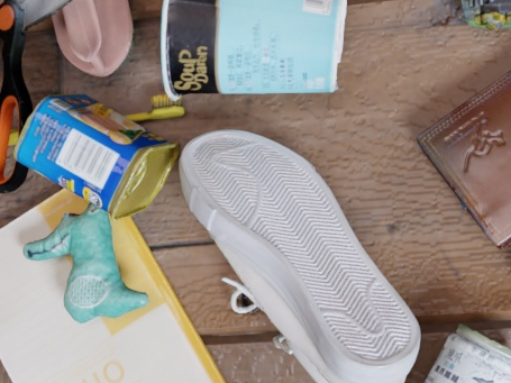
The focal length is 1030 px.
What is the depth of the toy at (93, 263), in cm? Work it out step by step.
Opposite edges: (66, 213), (118, 318)
Real span ≈ 8.7 cm
Span in pixels = √((118 - 66)² + (318 - 213)²) = 117 px
Depth = focal length · real span / span in pixels = 1030 · 8.7 / 117 = 76.6 cm
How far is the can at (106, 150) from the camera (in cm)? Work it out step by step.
Opposite edges: (28, 117), (160, 190)
Real span ≈ 10.7 cm
Span in pixels = √((160 - 28)² + (190 - 117)²) = 151 px
Depth = focal length · real span / span in pixels = 1030 · 10.7 / 151 = 73.0 cm
